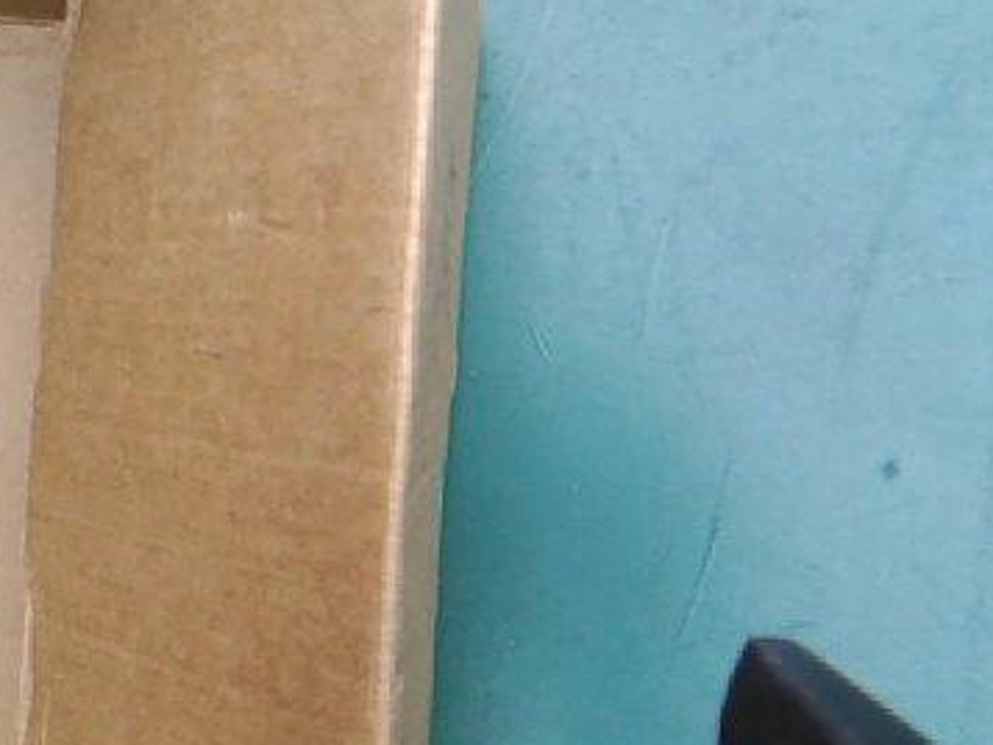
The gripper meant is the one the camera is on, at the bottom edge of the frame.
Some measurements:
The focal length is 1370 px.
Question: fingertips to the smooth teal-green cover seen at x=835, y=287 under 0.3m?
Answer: yes

